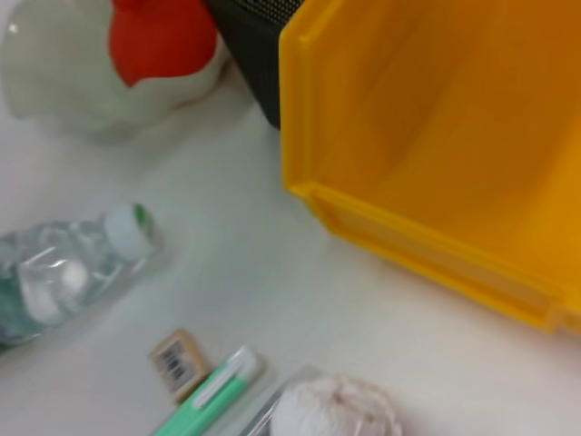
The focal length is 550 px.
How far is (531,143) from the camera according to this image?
0.957ft

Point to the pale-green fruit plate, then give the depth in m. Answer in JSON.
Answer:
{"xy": [54, 68], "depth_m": 0.431}

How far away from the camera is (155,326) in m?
0.309

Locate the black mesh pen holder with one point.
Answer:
(250, 46)

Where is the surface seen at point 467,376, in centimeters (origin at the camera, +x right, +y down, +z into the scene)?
(7.5, 6.9, 24.5)

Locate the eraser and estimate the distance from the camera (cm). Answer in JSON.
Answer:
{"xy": [179, 362], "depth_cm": 28.1}

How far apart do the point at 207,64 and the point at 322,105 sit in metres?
0.174

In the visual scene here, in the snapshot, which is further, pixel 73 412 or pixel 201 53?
pixel 201 53

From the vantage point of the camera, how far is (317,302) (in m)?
0.286

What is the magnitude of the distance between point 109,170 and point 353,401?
0.252 m

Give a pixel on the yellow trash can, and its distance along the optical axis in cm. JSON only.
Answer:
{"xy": [436, 136], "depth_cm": 31.2}

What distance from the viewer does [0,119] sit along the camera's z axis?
467 mm

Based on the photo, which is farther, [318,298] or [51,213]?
[51,213]

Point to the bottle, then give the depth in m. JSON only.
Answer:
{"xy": [54, 273], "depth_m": 0.308}

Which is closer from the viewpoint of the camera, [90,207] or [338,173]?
[338,173]

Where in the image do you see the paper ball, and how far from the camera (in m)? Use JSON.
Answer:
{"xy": [336, 410], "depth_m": 0.217}

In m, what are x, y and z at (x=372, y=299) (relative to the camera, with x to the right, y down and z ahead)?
(0.038, 0.040, 0.277)

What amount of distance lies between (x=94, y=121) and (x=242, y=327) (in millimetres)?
221

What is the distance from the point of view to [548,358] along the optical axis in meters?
0.238

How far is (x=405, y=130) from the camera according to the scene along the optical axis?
303 millimetres

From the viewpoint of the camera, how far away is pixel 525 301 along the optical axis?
214mm

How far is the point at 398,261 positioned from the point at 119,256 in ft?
0.530

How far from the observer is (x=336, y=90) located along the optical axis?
236 millimetres
